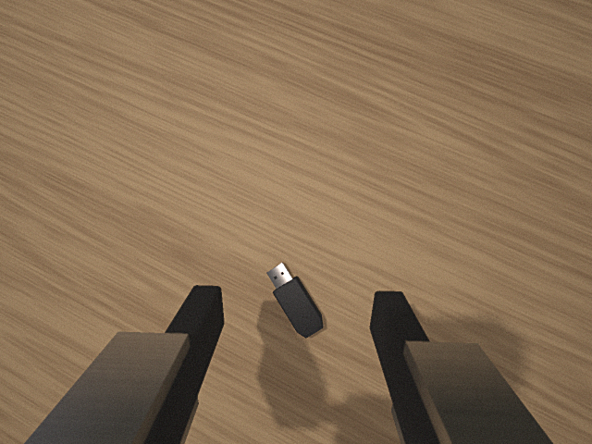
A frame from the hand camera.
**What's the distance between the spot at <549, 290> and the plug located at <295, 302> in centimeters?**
14.9 cm.

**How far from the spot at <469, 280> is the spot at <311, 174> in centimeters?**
11.6 cm.

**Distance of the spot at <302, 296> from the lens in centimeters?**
17.0 cm.

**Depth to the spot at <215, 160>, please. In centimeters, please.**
18.7 cm.

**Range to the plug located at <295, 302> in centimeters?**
17.0 cm.

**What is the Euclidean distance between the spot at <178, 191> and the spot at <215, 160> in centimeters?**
3.3 cm.

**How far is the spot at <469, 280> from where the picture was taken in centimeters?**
16.9 cm.

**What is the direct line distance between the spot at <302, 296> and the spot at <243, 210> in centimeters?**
6.7 cm.

